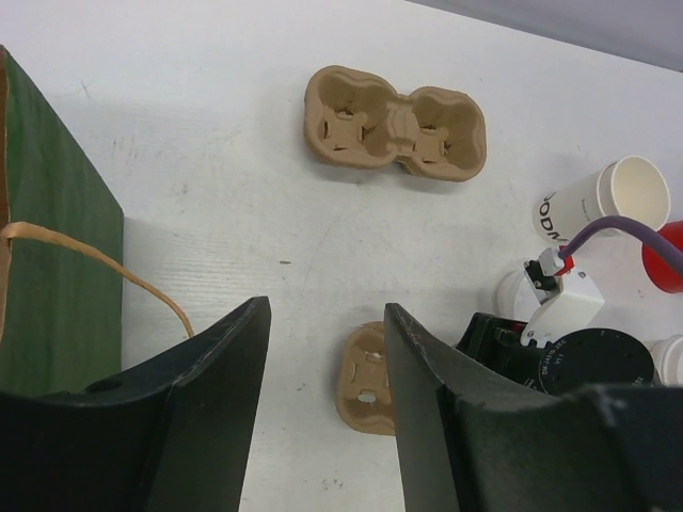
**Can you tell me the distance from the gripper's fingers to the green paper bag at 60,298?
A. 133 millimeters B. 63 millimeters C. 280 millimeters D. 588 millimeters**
A.

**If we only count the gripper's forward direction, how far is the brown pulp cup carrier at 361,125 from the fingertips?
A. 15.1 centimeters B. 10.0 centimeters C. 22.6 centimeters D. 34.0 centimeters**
D.

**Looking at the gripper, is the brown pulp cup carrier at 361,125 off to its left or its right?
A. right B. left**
A.

